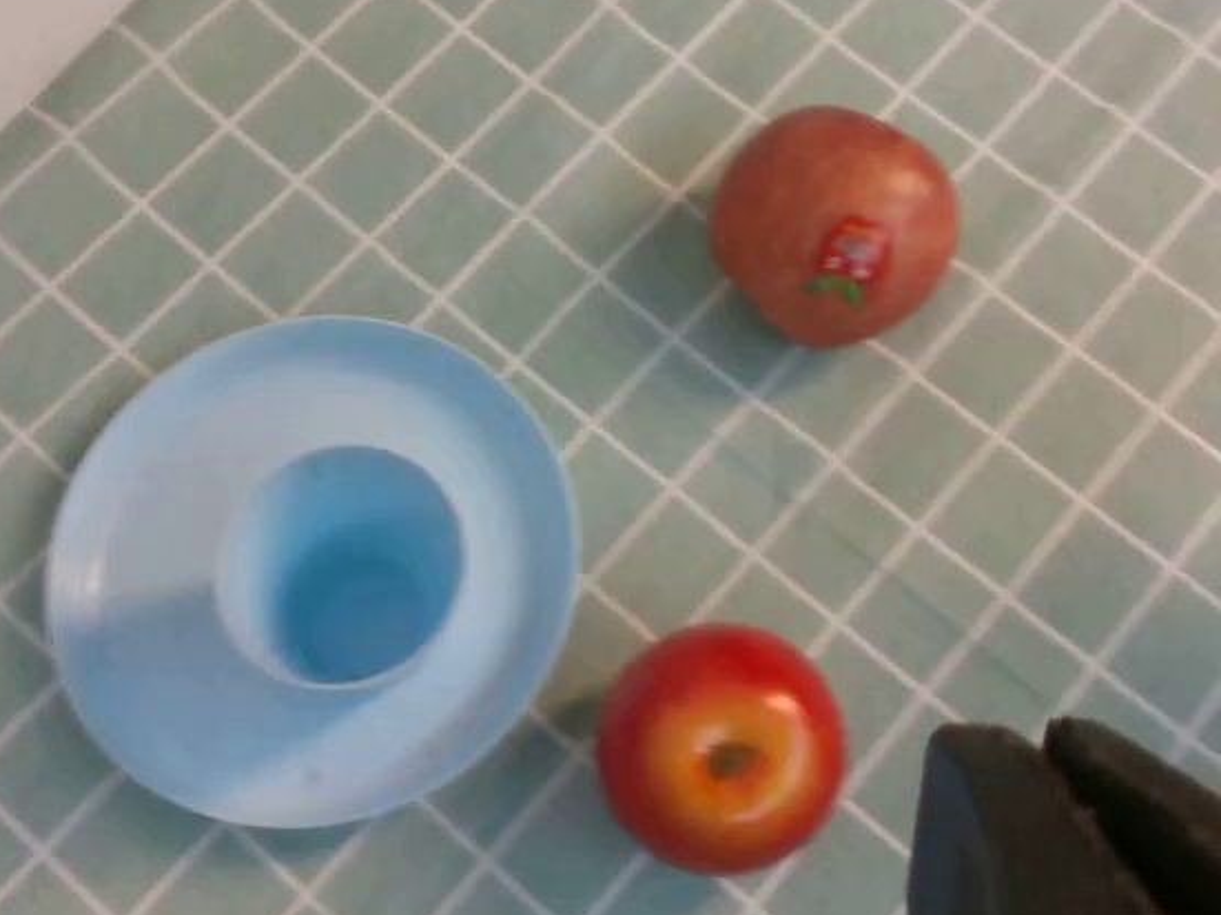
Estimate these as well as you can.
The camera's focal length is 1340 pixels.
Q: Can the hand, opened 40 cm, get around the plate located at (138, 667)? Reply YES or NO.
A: YES.
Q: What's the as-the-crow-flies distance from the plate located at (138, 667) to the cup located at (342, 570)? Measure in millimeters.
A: approx 82 mm
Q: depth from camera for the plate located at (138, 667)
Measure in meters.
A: 0.483 m, roughly.
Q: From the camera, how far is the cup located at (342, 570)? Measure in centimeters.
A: About 47.3 cm from the camera.
